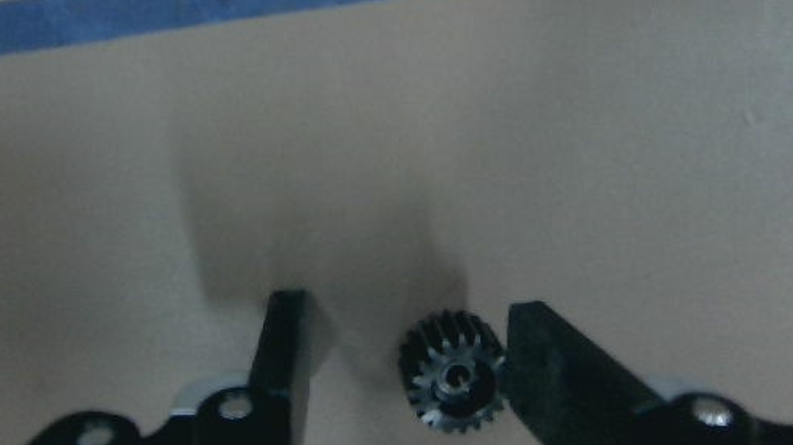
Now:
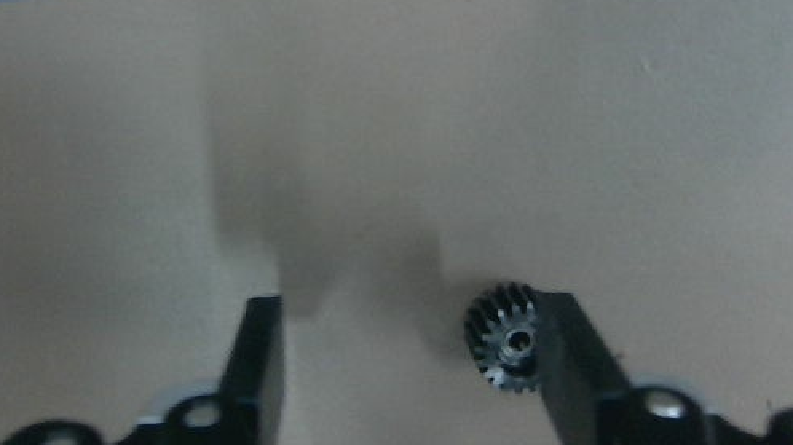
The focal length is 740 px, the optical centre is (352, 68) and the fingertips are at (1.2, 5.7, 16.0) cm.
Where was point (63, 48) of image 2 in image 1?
[128, 98]
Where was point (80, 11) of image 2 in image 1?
[148, 59]
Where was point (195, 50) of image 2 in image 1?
[270, 101]
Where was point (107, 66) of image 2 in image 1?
[175, 117]
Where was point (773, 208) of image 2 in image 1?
out of view
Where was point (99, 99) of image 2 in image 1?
[164, 152]
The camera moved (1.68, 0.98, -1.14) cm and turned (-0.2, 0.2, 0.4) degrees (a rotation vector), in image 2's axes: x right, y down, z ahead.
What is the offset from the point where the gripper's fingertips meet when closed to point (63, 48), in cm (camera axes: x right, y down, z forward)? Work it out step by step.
Same point in image 1: (128, 98)
Lens distortion: small
Without the rotation = (128, 98) rotated by (0.2, -0.2, -0.4) degrees = (125, 97)
Parallax in x = 125 − 63 = 62 px
Pixels from centre = 125 − 352 = -227 px
Depth = (focal length × move right − pixels from centre × move ahead) / parallax = (740 × 1.68 − (-227) × (-1.14)) / 62 = (1243.2 − 258.78) / 62 = 984.42 / 62 = 15.9 cm
Right of the camera = (x − centre x) × depth / focal length = (63 − 352) × 15.9 / 740 = -6.2 cm
Down from the camera = (y − centre y) × depth / focal length = (48 − 68) × 15.9 / 740 = -0.4 cm
Offset = (right, down, depth) − fingertips = (-6.2, -0.4, 15.9) − (1.2, 5.7, 16.0) = (-7.4, -6.1, -0.1) cm
Between the fingers? no
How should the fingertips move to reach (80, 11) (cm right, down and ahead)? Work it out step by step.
Same point in image 1: (148, 59)
Lens distortion: small
Without the rotation = (148, 59) rotated by (0.2, -0.2, -0.4) degrees = (145, 58)
Parallax in x = 145 − 80 = 65 px
Pixels from centre = 145 − 352 = -207 px
Depth = (focal length × move right − pixels from centre × move ahead) / parallax = (740 × 1.68 − (-207) × (-1.14)) / 65 = (1243.2 − 235.98) / 65 = 1007.22 / 65 = 15.5 cm
Right of the camera = (x − centre x) × depth / focal length = (80 − 352) × 15.5 / 740 = -5.7 cm
Down from the camera = (y − centre y) × depth / focal length = (11 − 68) × 15.5 / 740 = -1.2 cm
Offset = (right, down, depth) − fingertips = (-5.7, -1.2, 15.5) − (1.2, 5.7, 16.0) = (-6.9, -6.9, -0.5) cm
Between the fingers? no
